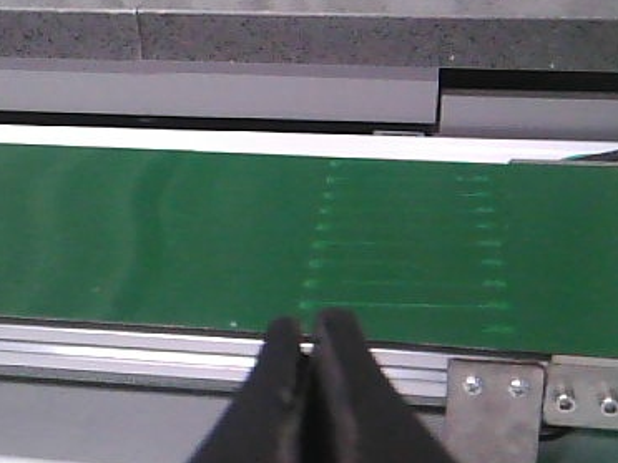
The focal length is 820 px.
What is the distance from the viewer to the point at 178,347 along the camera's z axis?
310mm

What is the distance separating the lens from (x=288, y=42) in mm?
576

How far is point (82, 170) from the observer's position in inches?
16.58

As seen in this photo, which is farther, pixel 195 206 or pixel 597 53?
pixel 597 53

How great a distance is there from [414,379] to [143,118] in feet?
1.300

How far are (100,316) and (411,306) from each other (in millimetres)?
119

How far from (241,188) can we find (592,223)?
164 mm

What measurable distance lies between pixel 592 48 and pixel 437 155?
0.417 ft

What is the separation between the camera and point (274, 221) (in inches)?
14.74

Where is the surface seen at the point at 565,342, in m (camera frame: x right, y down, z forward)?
(0.091, 0.039, 0.298)

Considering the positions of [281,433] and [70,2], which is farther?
[70,2]

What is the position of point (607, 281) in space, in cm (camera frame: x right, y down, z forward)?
(11.8, 1.9, 33.0)

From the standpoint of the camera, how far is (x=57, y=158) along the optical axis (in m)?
0.432

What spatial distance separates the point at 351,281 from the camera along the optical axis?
0.334m

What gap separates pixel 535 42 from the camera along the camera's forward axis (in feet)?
1.829

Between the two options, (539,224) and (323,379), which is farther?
(539,224)

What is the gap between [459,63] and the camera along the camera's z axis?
0.572 metres

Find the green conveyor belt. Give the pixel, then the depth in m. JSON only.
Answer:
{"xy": [112, 226], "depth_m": 0.373}
